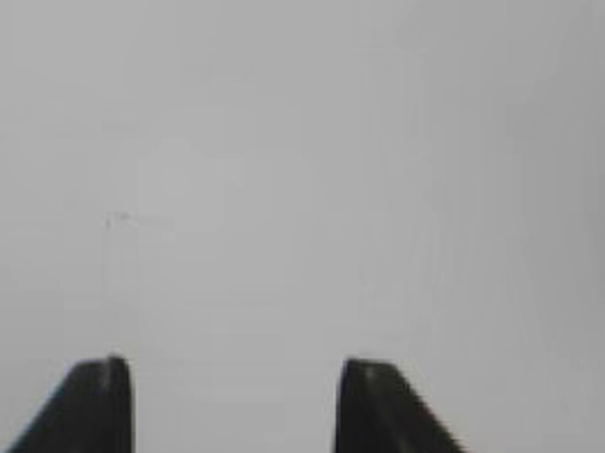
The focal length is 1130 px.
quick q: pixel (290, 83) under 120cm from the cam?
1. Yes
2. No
1
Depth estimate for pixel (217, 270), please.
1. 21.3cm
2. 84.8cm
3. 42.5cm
3
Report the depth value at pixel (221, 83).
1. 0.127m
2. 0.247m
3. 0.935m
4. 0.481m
4
